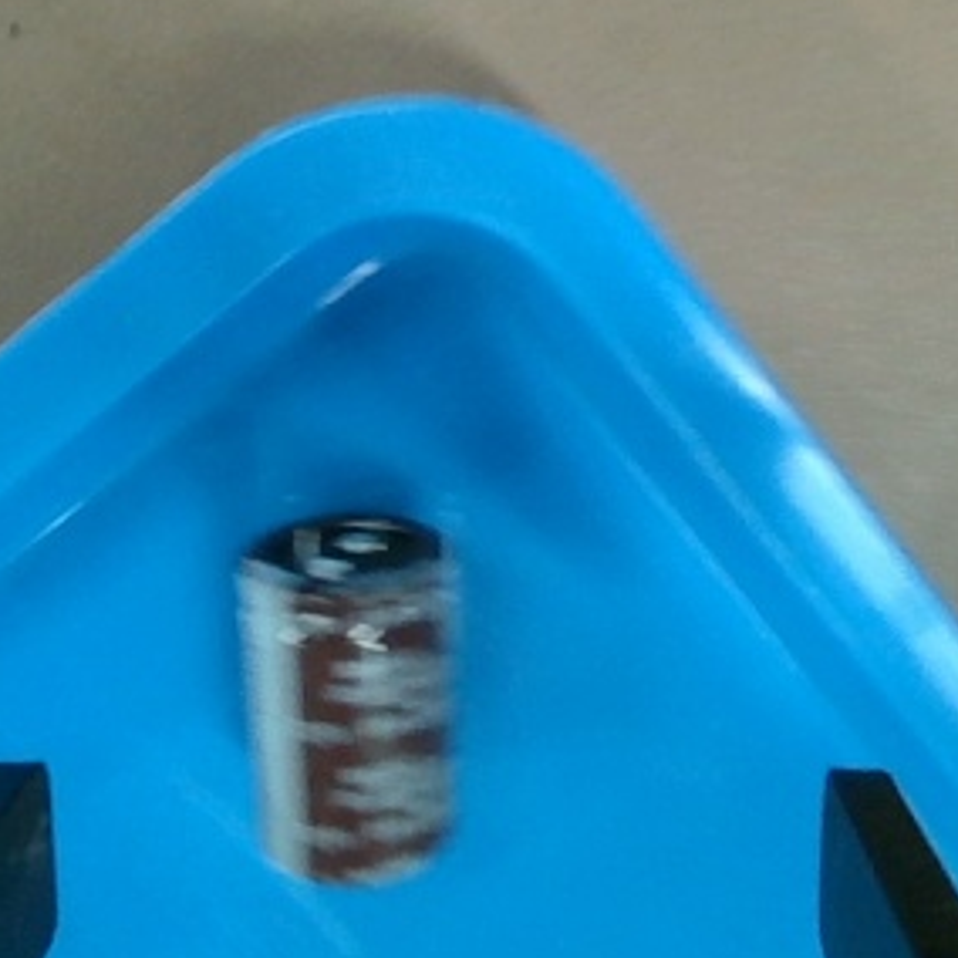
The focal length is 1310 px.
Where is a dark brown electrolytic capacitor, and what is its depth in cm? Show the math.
Pixel: (352, 696)
Edges: (347, 517), (347, 885)
Size in the image = 885 - 517 = 368 px
Physical size ≈ 5.3 cm
Depth = focal length · physical size / size in the image = 1310 · 5.3 / 368 = 18.9 cm
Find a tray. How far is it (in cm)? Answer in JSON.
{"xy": [780, 500], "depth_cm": 17.0}
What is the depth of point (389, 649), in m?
0.182
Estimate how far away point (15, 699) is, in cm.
20.5
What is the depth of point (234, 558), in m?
0.200
